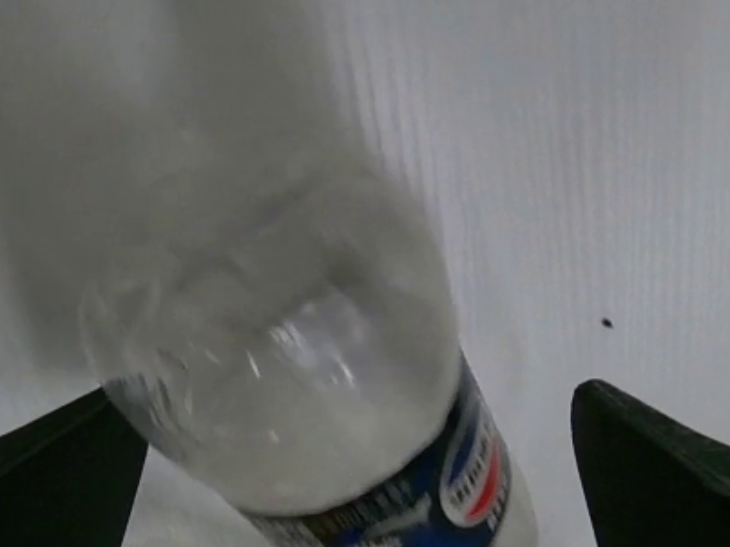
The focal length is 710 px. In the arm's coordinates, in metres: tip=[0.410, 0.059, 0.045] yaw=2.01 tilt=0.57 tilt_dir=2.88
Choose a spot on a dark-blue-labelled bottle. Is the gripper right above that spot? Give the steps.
Dark-blue-labelled bottle: pixel (345, 413)
Going straight down, the gripper lands at: (357, 391)
Gap right in the picture ≈ -0.011 m
Gap up in the picture ≈ 0.012 m, ignoring height (the point only appears below the landing spot because of the viewpoint)
Picture right, in the arm's axes = (cos(yaw), sin(yaw)) = (cos(2.01), sin(2.01)) = (-0.425, 0.905)
Picture up, in the arm's axes = (-sin(yaw), cos(yaw)) = (-0.905, -0.425)
Move = gap right × picture right + gap up × picture up = -0.011 × (-0.425, 0.905) + 0.012 × (-0.905, -0.425) = (-0.006, -0.015) m
New position = tip + move = (0.410, 0.059) + (-0.006, -0.015) = (0.404, 0.044) m
Distance to move = √((-0.006)² + (-0.015)²) = 0.016 m
Lined up (within 0.02 m)? 0.016 < 0.02, so yes
